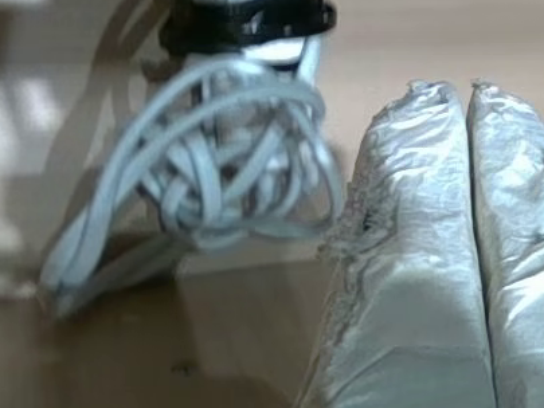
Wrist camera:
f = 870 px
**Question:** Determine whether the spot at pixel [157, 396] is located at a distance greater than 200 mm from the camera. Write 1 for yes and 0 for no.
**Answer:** 1

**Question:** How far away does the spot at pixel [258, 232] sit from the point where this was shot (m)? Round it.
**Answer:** 0.30 m

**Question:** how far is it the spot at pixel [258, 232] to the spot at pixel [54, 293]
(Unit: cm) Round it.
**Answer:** 8 cm

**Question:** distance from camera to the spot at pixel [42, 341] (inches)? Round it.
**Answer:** 11 in

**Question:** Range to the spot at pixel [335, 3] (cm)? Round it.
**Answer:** 29 cm

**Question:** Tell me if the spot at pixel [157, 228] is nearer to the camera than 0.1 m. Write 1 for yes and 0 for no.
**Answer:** 0

